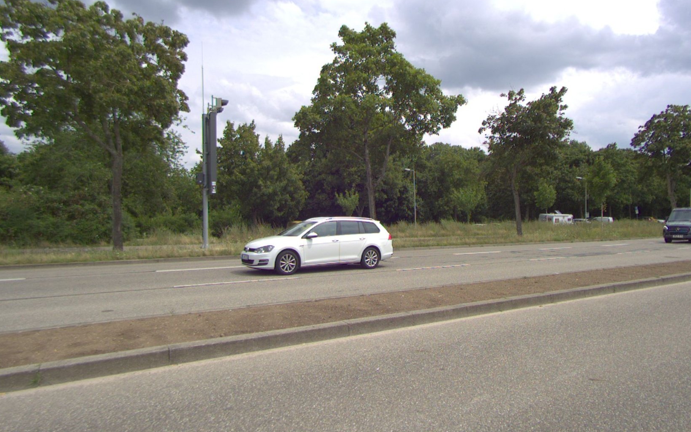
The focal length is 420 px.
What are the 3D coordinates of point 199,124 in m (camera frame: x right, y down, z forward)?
(-6.07, -3.65, 17.13)

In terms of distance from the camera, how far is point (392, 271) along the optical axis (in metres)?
10.7

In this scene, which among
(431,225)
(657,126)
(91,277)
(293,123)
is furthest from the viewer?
(657,126)

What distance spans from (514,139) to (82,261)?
79.4 feet

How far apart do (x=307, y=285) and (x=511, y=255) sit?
9.39 metres

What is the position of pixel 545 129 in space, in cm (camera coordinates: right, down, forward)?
(1146, -477, 2396)

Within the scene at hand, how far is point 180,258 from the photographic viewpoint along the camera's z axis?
1519cm

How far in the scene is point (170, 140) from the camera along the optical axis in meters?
24.0

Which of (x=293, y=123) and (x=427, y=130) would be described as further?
(x=427, y=130)

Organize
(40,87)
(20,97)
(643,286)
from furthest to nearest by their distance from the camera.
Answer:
(20,97), (40,87), (643,286)

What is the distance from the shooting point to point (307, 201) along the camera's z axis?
46.2 m

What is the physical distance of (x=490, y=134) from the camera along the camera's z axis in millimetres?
27574

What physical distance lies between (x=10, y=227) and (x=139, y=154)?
7.34m

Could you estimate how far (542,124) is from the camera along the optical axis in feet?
79.1

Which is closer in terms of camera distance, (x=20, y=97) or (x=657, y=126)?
(x=20, y=97)

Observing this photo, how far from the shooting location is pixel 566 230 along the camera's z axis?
1231 inches

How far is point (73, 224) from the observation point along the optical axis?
19752 mm

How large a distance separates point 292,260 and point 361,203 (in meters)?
34.6

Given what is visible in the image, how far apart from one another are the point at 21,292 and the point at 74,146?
1841cm

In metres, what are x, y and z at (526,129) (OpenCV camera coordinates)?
(11.30, -5.19, 26.00)

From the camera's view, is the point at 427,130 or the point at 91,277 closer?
the point at 91,277

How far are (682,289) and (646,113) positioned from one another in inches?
1722

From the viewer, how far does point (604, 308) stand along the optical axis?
255 inches
